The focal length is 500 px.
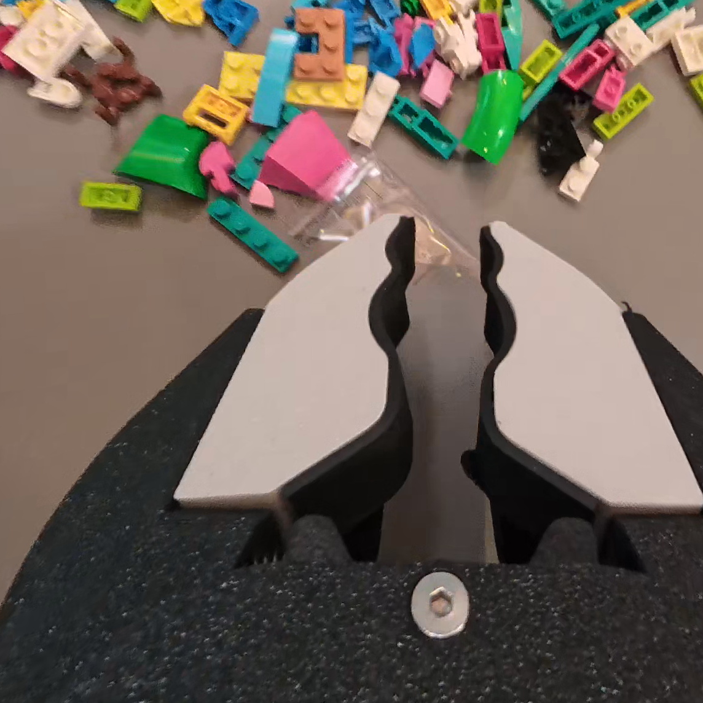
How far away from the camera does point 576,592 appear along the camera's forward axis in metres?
0.052

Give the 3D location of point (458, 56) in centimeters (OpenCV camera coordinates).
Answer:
(3.6, -10.1, 15.1)

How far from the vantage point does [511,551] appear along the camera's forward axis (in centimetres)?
16.0

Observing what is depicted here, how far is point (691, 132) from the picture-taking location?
0.151m

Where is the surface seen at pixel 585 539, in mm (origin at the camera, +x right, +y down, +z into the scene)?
(28, 22, 59)

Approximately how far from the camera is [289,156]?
6.21 inches

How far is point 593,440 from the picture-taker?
0.068 m

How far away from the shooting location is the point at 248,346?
9.1 centimetres

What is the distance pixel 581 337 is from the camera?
8.2cm

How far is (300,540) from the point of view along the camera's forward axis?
0.064 m

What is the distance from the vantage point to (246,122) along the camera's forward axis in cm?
16.7
